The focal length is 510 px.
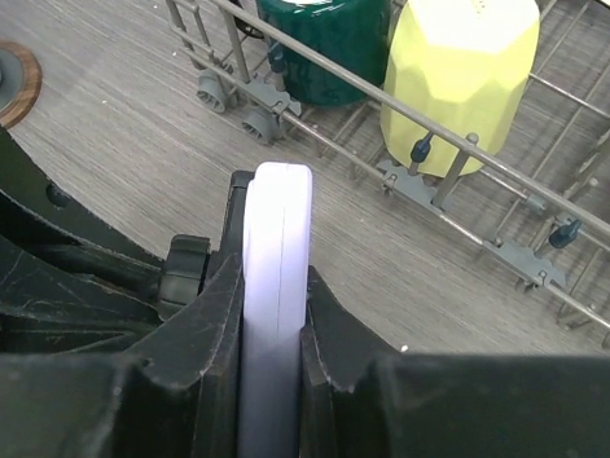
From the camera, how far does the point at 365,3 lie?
0.286 metres

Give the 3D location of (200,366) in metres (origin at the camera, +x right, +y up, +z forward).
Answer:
(-0.015, -0.020, 0.072)

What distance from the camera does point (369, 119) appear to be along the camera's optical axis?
0.399 m

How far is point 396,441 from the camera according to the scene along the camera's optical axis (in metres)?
0.033

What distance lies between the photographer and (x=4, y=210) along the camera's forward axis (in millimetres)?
143

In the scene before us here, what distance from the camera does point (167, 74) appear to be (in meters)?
0.423

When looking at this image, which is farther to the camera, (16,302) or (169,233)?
(169,233)

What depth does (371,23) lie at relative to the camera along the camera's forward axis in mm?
300

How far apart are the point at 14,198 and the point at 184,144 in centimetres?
26.8

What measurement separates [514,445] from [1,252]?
141 mm

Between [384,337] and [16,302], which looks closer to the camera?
[16,302]

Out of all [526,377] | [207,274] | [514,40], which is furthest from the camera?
[514,40]

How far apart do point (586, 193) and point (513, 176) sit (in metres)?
0.195

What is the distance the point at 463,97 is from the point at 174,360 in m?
0.230

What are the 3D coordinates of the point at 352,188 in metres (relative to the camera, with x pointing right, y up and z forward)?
(0.036, 0.031, 0.386)

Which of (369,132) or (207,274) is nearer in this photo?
(207,274)

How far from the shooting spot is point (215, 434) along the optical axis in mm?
71

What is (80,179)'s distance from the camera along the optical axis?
15.81 inches

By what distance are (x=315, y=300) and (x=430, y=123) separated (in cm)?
14.2

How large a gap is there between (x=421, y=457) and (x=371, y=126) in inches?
15.02

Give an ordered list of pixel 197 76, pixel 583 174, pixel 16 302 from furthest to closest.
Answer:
pixel 197 76
pixel 583 174
pixel 16 302

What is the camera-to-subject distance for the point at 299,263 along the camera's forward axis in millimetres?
104

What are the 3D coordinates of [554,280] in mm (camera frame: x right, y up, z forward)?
(134, -27, 279)
